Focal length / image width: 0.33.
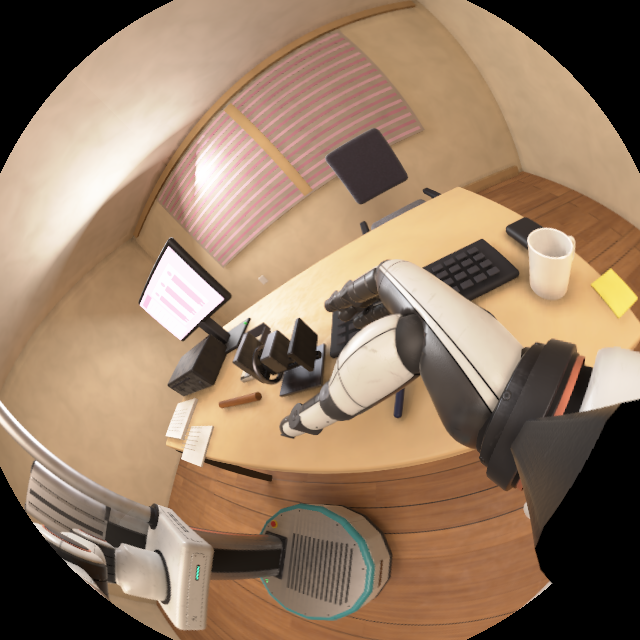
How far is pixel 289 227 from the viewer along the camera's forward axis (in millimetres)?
2439

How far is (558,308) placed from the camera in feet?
0.632

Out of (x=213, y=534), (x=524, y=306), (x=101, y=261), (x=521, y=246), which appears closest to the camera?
(x=524, y=306)

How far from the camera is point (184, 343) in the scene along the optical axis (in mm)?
2894

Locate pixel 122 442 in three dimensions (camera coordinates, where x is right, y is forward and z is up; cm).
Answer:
(-242.6, 146.7, -150.5)

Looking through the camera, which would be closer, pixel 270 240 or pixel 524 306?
pixel 524 306

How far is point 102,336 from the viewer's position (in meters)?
1.747

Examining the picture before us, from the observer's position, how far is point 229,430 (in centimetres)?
55.3

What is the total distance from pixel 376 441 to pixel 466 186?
2.814m

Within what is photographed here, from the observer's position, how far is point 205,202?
2.157 m

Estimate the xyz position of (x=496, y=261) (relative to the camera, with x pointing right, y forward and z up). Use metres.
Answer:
(0.368, 0.323, 0.122)

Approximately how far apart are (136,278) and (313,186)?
9.838 ft

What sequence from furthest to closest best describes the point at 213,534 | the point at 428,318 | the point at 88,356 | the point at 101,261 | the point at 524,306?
1. the point at 101,261
2. the point at 88,356
3. the point at 213,534
4. the point at 524,306
5. the point at 428,318

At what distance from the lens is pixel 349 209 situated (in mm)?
2225

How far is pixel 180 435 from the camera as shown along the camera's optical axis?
27.82 inches

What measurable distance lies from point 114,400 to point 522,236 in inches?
138.39

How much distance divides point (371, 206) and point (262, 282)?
1846 mm

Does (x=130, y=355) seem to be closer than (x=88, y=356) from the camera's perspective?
No

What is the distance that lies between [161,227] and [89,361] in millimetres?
2204

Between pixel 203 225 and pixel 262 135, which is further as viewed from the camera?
pixel 203 225

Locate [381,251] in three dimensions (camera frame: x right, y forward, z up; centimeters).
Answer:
(20.9, 67.5, 23.3)

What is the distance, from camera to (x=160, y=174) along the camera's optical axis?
71.16 inches

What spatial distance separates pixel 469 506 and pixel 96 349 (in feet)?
12.148
